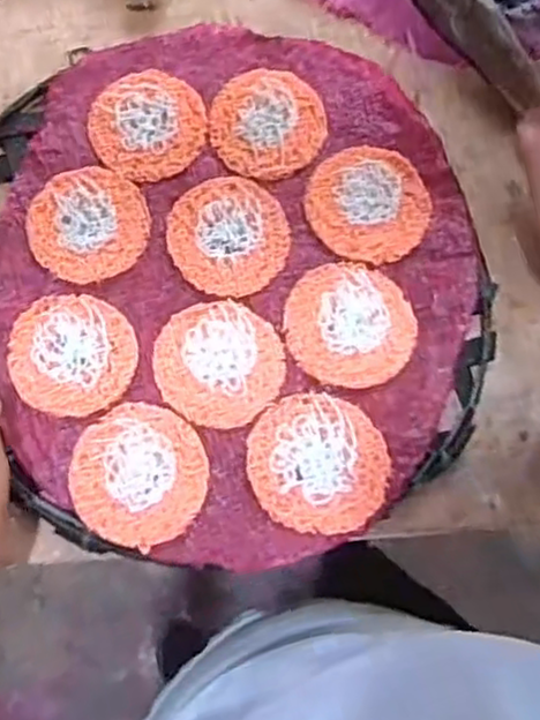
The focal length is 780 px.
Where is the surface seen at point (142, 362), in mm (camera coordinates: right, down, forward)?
(-81, 1, 487)

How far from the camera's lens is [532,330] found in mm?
536

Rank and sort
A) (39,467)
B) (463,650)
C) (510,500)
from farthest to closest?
(510,500), (39,467), (463,650)

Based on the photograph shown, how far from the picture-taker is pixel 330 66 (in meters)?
0.54

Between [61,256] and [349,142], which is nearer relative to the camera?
[61,256]

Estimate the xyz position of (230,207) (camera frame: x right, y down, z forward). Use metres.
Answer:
(-0.027, -0.103, 0.516)

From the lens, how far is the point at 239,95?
533 mm

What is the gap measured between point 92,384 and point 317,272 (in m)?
0.16

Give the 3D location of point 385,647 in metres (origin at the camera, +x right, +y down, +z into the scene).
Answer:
(0.046, 0.118, 0.358)

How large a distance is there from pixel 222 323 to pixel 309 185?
114mm

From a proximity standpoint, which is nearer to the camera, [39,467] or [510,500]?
[39,467]

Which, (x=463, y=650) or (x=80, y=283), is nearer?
(x=463, y=650)

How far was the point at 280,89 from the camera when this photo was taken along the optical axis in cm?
53.4

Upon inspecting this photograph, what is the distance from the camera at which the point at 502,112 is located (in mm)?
575

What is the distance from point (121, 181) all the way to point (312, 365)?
17.5cm

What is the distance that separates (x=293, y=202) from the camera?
20.62 inches

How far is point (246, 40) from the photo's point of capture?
0.54m

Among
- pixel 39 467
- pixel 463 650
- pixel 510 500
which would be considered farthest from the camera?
pixel 510 500

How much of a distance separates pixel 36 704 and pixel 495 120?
3.596 feet

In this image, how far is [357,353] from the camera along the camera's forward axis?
19.71 inches

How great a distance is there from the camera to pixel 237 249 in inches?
20.17

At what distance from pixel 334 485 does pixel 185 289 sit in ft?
0.49

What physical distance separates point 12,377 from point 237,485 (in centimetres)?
15.1
